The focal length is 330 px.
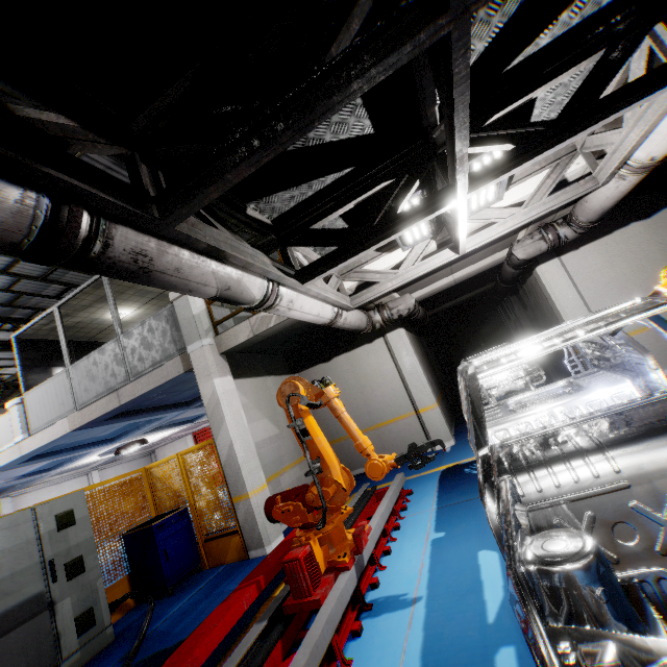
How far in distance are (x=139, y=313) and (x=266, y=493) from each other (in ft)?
25.8

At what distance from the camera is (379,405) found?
30.3 ft

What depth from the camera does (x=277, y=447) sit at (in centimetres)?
788

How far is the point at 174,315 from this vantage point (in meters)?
7.45

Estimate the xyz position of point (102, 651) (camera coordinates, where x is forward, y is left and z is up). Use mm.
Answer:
(4656, 3223, -4445)

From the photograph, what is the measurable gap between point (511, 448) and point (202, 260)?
254 cm

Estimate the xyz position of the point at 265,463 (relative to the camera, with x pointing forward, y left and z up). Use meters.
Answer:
(7.25, 1.48, -2.82)

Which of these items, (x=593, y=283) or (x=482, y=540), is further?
(x=593, y=283)

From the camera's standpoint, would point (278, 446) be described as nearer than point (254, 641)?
No

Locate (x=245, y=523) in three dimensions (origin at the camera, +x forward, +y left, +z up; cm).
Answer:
(608, 161, -347)

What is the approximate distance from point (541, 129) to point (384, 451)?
25.9ft

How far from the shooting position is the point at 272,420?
816 centimetres

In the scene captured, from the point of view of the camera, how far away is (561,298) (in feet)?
25.5

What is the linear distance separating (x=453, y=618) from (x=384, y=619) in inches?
26.5

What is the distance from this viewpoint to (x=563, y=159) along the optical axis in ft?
15.9

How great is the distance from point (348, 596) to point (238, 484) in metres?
3.64

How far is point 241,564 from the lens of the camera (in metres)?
5.92

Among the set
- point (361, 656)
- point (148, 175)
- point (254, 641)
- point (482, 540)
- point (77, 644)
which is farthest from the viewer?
point (77, 644)

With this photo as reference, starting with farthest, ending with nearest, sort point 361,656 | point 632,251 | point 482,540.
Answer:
point 632,251 → point 482,540 → point 361,656

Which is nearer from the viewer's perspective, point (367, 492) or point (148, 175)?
point (148, 175)

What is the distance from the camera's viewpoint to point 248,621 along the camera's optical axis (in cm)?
393

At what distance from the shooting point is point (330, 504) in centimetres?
380

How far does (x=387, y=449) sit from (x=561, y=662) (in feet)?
27.5
